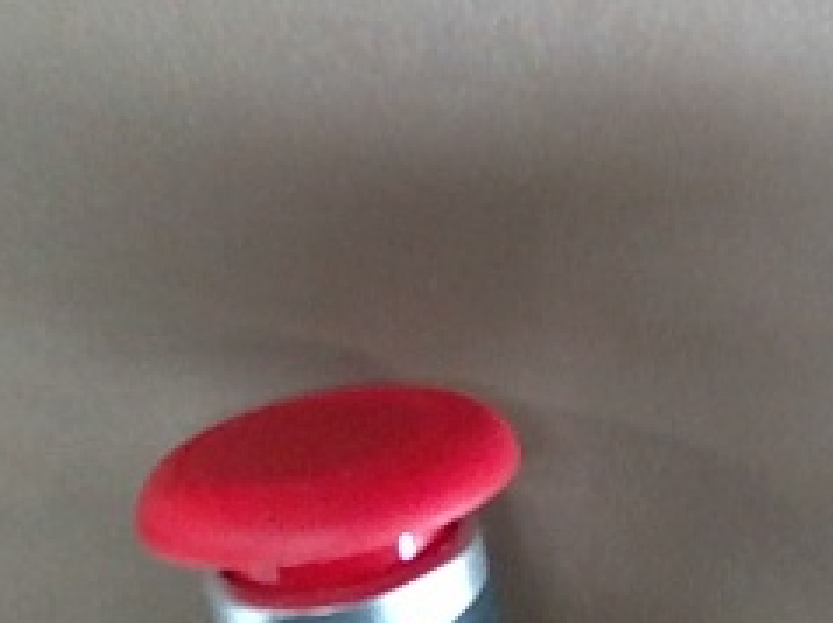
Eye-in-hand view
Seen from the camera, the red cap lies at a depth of 13.5 centimetres.
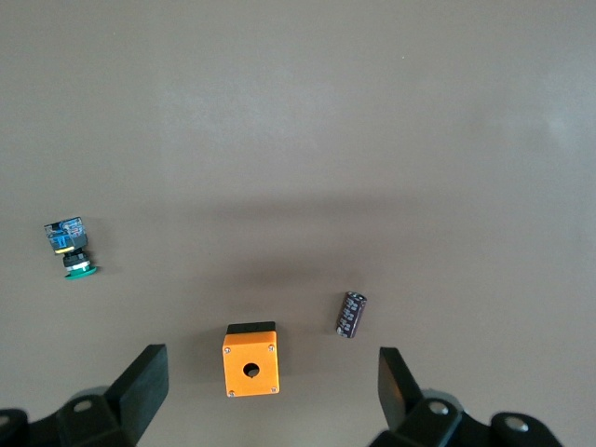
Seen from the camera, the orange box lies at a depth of 48.6 centimetres.
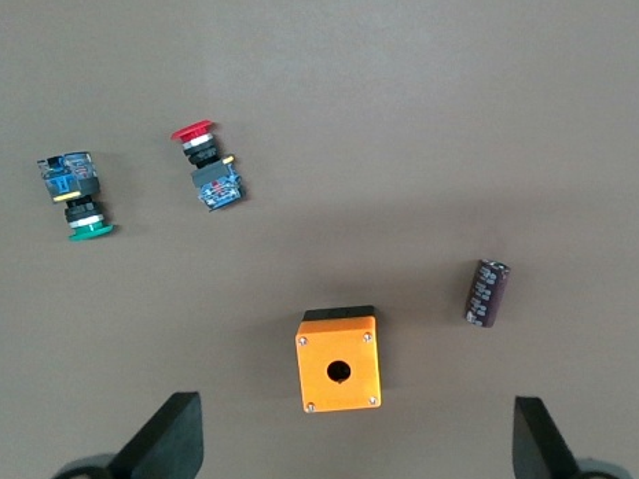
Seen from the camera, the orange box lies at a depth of 48.7 centimetres.
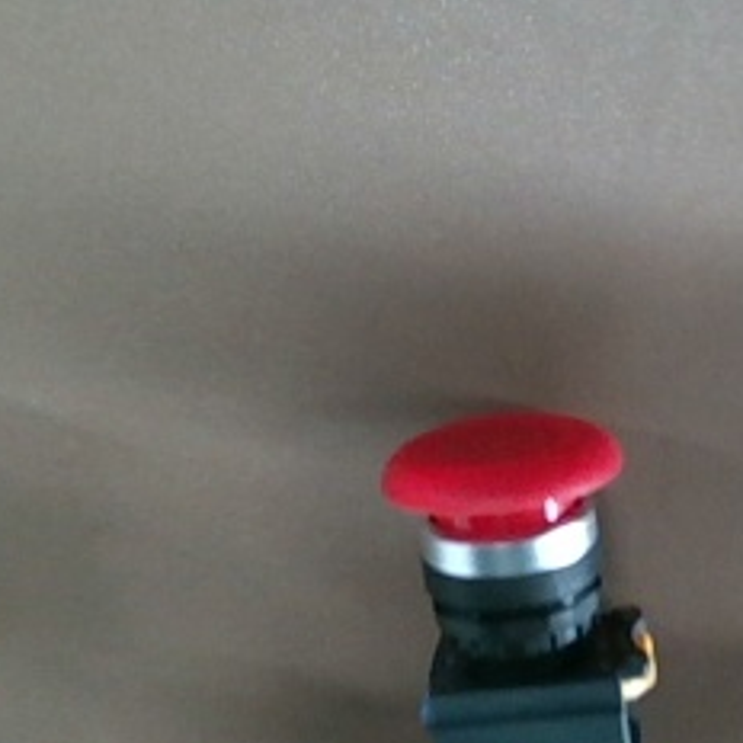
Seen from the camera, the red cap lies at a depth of 19.2 centimetres.
